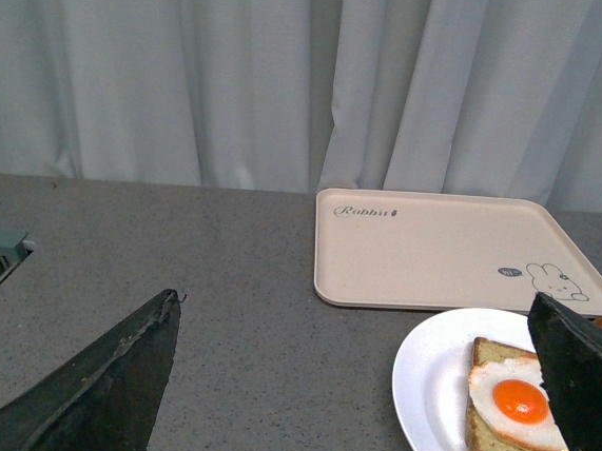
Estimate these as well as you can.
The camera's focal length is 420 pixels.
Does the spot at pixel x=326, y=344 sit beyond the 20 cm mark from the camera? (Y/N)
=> Y
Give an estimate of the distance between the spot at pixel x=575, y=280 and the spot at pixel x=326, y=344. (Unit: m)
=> Approx. 0.361 m
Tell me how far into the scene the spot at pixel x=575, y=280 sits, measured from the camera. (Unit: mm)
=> Approx. 548 mm
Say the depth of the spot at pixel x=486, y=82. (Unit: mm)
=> Approx. 597 mm
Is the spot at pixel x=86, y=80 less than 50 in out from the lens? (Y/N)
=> Y
